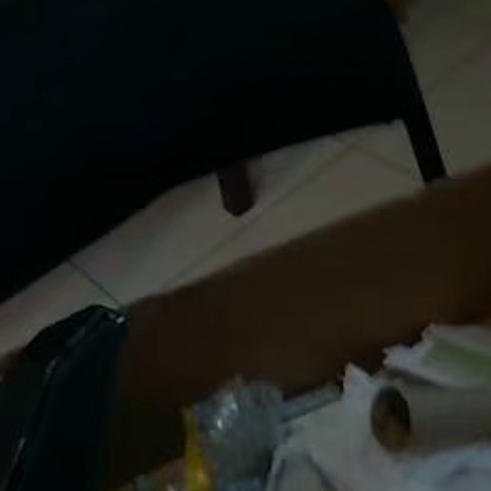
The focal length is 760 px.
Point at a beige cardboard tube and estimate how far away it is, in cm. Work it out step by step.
Pixel: (416, 416)
Edges: (445, 390), (445, 445)
Size in the image = 445 - 390 = 55 px
True size ≈ 3.5 cm
Distance from the camera = focal length · true size / size in the image = 760 · 3.5 / 55 = 48.4 cm
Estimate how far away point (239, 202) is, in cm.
133.6
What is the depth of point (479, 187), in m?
0.561
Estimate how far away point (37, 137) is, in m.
0.516
